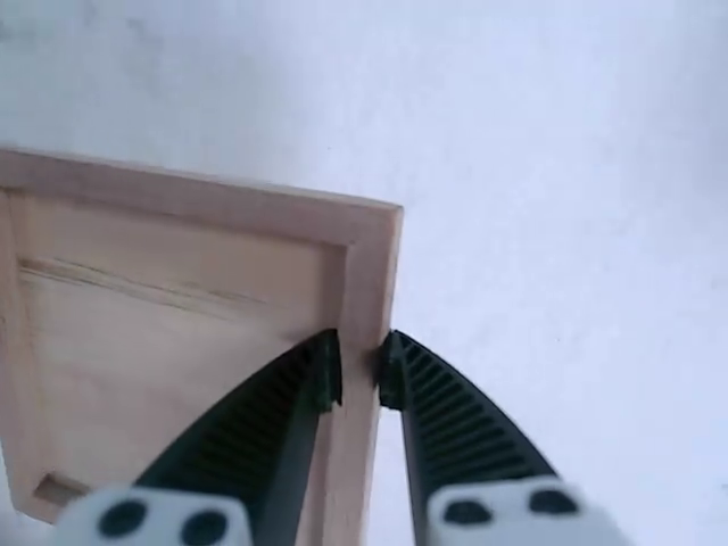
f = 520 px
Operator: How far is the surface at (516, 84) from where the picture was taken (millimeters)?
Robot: Around 176 millimeters.
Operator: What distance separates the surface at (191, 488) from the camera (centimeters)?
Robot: Around 8.1 centimeters.
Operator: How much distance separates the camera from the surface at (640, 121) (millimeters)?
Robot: Around 180 millimeters.
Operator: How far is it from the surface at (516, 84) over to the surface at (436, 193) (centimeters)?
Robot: Around 4.5 centimeters.
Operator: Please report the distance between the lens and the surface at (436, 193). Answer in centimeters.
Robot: Around 18.9 centimeters.
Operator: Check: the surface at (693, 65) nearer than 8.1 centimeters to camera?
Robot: No.
